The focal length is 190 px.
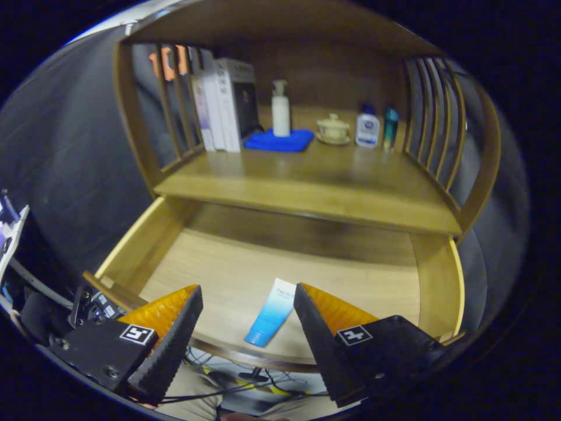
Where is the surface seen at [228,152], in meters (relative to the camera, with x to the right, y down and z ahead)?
(-0.118, -0.157, 0.412)

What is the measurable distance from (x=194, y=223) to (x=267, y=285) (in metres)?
0.23

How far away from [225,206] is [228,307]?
26.9 centimetres

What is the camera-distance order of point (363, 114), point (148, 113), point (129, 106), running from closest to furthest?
point (129, 106), point (363, 114), point (148, 113)

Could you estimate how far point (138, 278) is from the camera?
0.23 metres

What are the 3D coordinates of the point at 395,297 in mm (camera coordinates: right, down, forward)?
(204, 164, 238)

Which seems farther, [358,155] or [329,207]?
[358,155]

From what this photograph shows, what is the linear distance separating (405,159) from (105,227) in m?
1.54

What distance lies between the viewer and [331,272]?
293mm

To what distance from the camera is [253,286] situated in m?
0.27

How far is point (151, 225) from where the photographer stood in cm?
27.1

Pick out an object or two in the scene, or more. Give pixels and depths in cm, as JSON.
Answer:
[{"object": "saucer", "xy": [334, 142], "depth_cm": 42.6}]

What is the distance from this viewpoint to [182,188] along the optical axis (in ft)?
0.93

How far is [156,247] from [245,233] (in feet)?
0.59

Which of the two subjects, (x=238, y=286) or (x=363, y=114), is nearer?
(x=238, y=286)

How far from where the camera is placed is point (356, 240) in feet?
1.13

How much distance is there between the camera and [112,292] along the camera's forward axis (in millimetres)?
147

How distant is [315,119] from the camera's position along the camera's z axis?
17.98 inches
